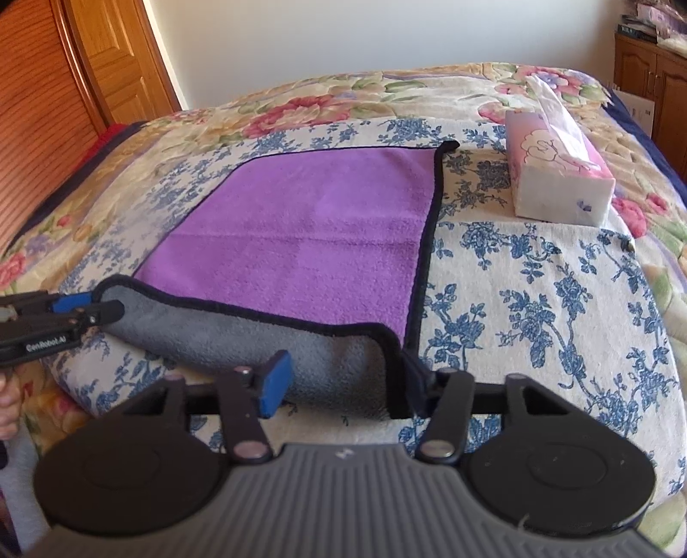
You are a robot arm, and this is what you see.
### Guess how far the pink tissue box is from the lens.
19.6 cm.

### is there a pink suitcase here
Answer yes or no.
No.

